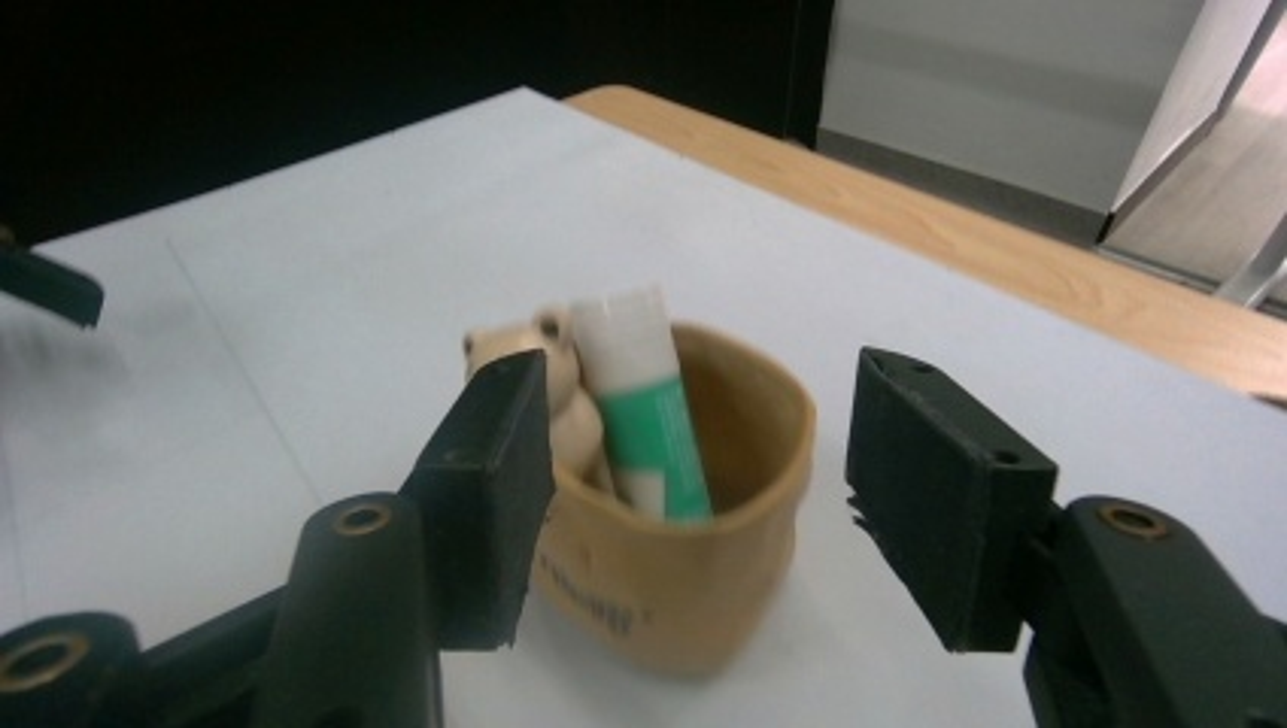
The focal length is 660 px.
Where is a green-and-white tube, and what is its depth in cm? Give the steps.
Pixel: (617, 326)
Edge pixels: (606, 420), (683, 402)
Span in the image = sqrt((683 - 606)**2 + (420 - 402)**2) = 79 px
Actual span ~ 2.1 cm
Depth = focal length * actual span / span in the image = 660 * 2.1 / 79 = 17.5 cm
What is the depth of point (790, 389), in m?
0.173
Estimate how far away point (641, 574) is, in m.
0.156
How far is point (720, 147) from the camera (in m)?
0.512
